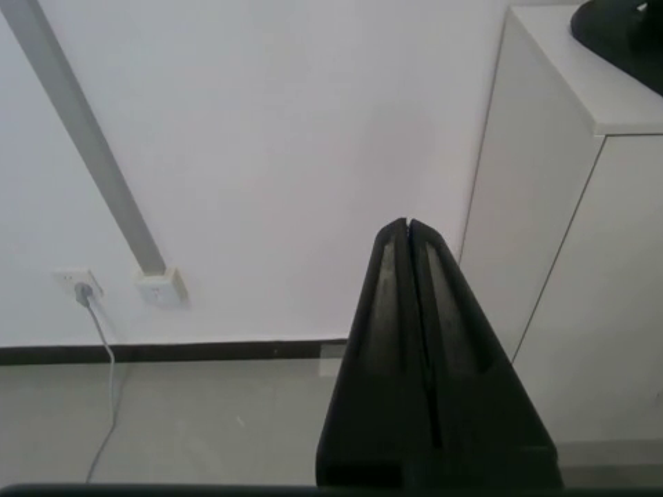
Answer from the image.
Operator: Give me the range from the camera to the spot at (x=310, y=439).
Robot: The spot at (x=310, y=439) is at a depth of 1048 millimeters.
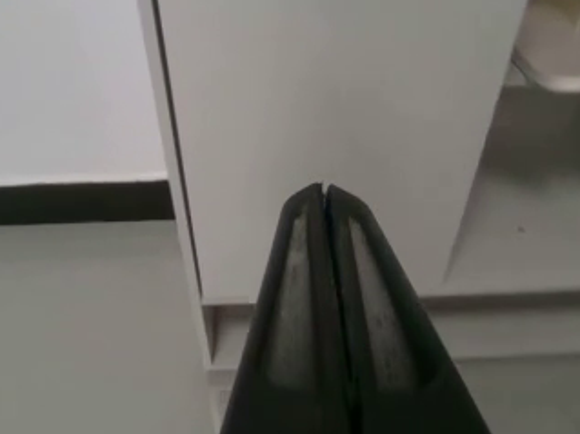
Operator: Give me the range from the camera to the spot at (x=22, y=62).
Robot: The spot at (x=22, y=62) is at a depth of 784 millimeters.
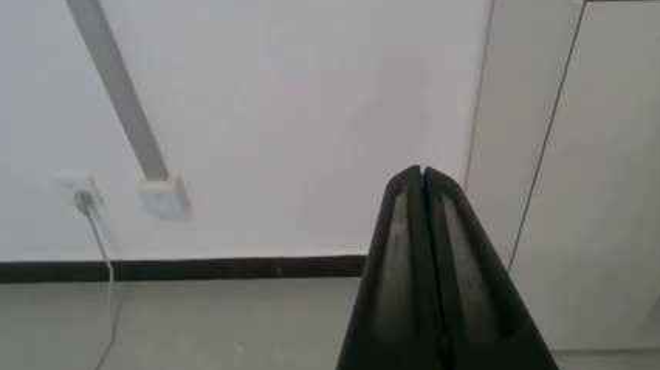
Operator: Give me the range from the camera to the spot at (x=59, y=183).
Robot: The spot at (x=59, y=183) is at a depth of 1087 millimeters.
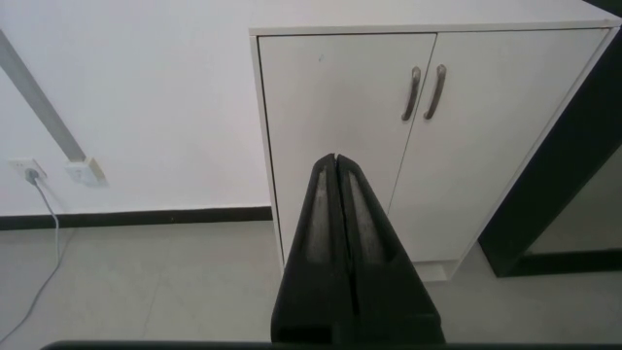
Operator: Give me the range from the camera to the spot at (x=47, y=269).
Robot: The spot at (x=47, y=269) is at a depth of 1127 millimeters.
